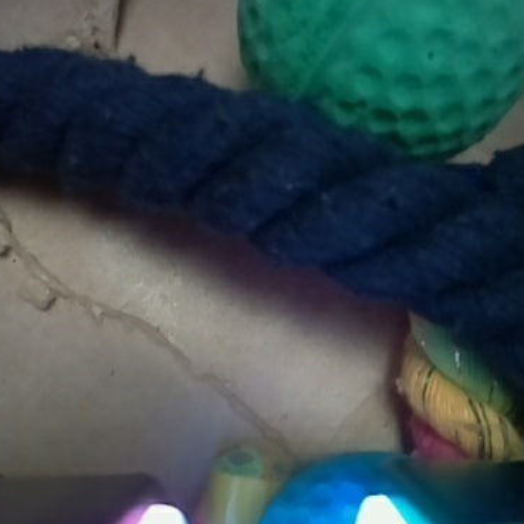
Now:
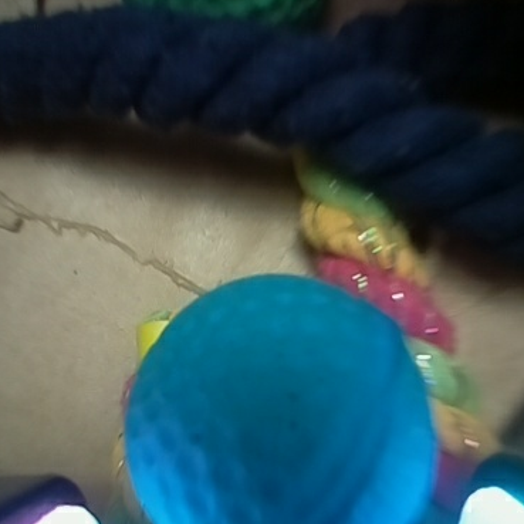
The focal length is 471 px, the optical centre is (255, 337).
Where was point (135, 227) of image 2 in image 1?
[194, 332]
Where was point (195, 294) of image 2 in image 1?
[254, 429]
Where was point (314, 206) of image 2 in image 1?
[426, 370]
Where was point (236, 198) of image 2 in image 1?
[321, 319]
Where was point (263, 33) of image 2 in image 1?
[444, 184]
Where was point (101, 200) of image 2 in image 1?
[157, 291]
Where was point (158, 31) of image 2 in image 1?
[306, 148]
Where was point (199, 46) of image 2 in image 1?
[361, 184]
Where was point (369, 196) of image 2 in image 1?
[501, 381]
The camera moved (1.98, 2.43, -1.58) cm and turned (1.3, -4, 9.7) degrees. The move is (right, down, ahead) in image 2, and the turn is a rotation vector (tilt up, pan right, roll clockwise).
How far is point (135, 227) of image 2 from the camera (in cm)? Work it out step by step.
Same point in image 1: (194, 332)
Lens distortion: small
Corrected for the turn = (194, 332) rotated by (-1.3, 4, -9.7) degrees = (228, 350)
Parallax in y = 350 − 227 = 123 px
Pixels from centre = 350 − 337 = 13 px
Depth = (focal length × move down − pixels from centre × move ahead) ÷ parallax = (471 × 2.43 − 13 × (-1.58)) ÷ 123 = (1144.53 − (-20.54)) ÷ 123 = 1165.07 ÷ 123 = 9.5 cm
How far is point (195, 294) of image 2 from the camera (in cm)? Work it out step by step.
Same point in image 1: (254, 429)
Lens distortion: small
Corrected for the turn = (254, 429) rotated by (-1.3, 4, -9.7) degrees = (303, 436)
Parallax in y = 436 − 294 = 142 px
Pixels from centre = 436 − 337 = 99 px
Depth = (focal length × move down − pixels from centre × move ahead) ÷ parallax = (471 × 2.43 − 99 × (-1.58)) ÷ 142 = (1144.53 − (-156.42)) ÷ 142 = 1300.95 ÷ 142 = 9.2 cm
